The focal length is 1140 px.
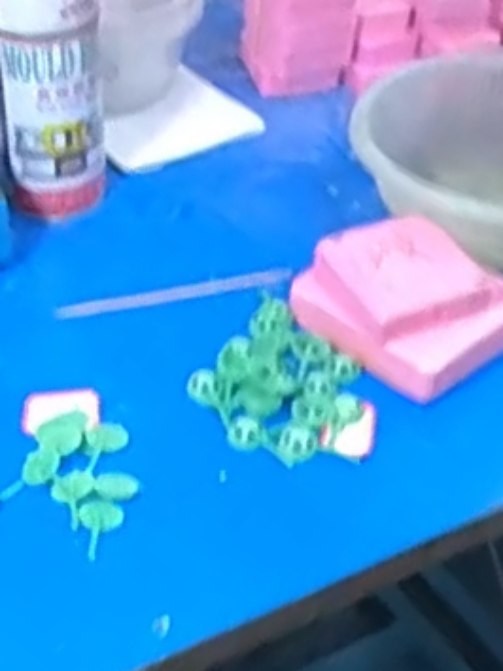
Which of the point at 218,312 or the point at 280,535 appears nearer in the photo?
the point at 280,535

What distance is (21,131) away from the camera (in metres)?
0.666

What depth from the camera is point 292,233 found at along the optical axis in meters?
0.705

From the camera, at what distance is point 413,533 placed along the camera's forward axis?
0.533m

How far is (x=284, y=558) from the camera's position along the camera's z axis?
20.18 inches

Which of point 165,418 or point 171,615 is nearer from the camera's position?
point 171,615

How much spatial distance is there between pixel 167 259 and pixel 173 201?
50 millimetres

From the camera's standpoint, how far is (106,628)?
1.544ft

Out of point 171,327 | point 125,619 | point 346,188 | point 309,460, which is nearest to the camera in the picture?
point 125,619

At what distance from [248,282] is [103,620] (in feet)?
0.824

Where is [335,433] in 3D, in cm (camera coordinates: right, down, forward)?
(4.1, 4.8, 56.8)

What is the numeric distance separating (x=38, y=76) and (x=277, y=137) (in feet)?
0.664

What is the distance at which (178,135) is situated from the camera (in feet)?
2.766

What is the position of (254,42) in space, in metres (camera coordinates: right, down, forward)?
(0.001, -0.207, 0.823)

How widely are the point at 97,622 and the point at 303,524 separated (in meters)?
0.109

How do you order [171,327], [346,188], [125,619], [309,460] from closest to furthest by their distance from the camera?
[125,619], [309,460], [171,327], [346,188]

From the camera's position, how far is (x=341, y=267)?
23.87 inches

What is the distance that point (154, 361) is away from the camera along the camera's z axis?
0.603 meters

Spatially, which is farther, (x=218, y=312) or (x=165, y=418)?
(x=218, y=312)

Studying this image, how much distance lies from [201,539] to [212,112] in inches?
17.24

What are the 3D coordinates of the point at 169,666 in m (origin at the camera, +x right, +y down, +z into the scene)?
(-0.034, 0.139, 0.476)

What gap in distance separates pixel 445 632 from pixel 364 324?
2.376ft

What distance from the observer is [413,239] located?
0.629 meters
